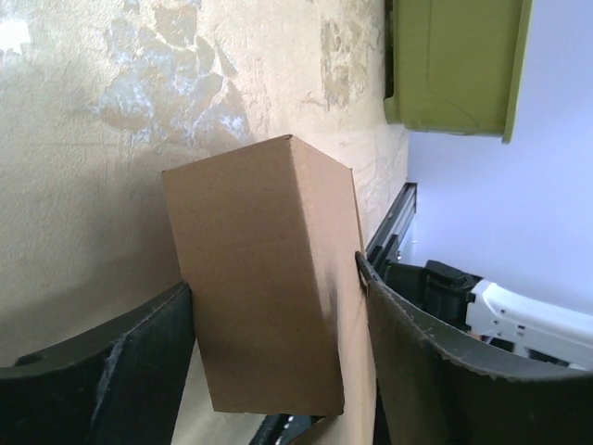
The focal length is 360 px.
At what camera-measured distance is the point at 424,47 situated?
1.493 feet

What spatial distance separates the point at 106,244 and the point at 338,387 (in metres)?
0.113

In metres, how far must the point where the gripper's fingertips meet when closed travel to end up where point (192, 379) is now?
0.114

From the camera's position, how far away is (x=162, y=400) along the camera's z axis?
101mm

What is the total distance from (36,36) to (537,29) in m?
0.720

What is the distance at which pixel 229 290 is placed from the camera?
0.414 feet

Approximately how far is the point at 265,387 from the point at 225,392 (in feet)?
0.052

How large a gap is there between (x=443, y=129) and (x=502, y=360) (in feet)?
1.612

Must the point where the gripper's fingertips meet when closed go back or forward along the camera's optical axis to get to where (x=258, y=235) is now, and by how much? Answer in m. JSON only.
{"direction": "back", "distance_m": 0.028}

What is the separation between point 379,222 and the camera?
582 millimetres

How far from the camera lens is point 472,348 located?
7.8 centimetres

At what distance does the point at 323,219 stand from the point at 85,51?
0.372ft

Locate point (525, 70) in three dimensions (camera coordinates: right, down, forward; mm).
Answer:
(390, -270, 624)

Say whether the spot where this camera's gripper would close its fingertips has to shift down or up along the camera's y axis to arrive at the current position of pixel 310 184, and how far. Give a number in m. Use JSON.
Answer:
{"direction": "up", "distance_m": 0.038}

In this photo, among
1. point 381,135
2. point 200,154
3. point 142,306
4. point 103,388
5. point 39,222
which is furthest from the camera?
point 381,135

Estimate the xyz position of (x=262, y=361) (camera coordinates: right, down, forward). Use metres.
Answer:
(-0.014, 0.048, 0.127)

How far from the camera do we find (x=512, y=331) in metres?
0.462

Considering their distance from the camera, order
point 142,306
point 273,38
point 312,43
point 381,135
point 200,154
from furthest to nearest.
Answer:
point 381,135
point 312,43
point 273,38
point 200,154
point 142,306

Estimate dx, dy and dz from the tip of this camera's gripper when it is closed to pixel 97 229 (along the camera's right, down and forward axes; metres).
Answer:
(-0.079, -0.023, 0.004)

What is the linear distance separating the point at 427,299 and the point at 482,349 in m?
0.486

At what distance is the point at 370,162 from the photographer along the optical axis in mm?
493

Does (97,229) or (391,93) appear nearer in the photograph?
(97,229)

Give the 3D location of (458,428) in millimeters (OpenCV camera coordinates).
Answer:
(27, 35, 62)

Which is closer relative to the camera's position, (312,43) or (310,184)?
(310,184)

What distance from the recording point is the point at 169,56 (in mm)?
174

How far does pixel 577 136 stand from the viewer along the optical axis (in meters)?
0.632

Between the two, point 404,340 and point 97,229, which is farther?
point 97,229
